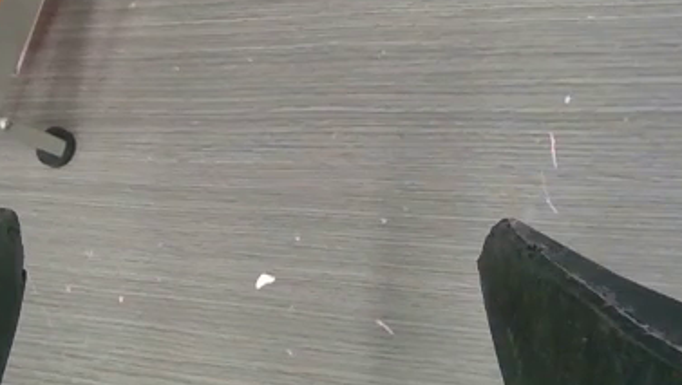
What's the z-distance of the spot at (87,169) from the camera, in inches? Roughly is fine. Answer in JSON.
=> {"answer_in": 17}
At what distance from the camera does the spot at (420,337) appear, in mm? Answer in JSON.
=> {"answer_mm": 373}
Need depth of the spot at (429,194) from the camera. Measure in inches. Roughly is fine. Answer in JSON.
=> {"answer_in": 15}
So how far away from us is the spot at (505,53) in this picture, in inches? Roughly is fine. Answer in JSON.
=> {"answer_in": 15}
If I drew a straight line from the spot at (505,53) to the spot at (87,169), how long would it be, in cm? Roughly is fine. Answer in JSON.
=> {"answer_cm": 24}
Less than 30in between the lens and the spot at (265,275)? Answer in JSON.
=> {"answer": true}
